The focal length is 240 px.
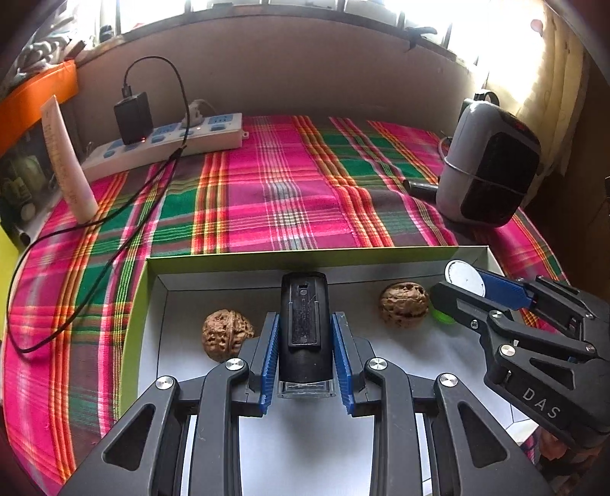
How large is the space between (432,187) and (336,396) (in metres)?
0.232

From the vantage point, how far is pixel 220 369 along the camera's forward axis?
7.4cm

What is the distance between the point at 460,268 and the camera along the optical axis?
0.130 meters

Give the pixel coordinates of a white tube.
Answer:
(69, 164)

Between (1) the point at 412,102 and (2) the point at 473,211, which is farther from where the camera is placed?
(1) the point at 412,102

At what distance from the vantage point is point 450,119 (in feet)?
1.442

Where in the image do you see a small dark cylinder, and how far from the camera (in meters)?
[419,188], 0.229 meters

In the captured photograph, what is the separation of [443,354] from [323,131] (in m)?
0.321

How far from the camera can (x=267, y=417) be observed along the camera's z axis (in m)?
0.101

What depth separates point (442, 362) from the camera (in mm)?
124

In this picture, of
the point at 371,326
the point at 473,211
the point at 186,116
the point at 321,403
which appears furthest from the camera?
the point at 186,116

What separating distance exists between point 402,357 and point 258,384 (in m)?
0.095

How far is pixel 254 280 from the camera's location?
0.446 ft

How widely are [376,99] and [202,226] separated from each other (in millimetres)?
437

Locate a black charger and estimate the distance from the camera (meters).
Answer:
(133, 119), 0.203 meters

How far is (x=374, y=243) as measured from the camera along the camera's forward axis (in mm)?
181

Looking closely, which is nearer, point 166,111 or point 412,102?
point 166,111

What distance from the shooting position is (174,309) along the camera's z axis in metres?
0.130

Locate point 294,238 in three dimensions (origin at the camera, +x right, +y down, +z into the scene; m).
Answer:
(-0.008, -0.016, 0.176)

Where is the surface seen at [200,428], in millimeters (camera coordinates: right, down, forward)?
(-28, 46, 47)

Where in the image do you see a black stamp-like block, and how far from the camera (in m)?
(304,324), 0.107 m
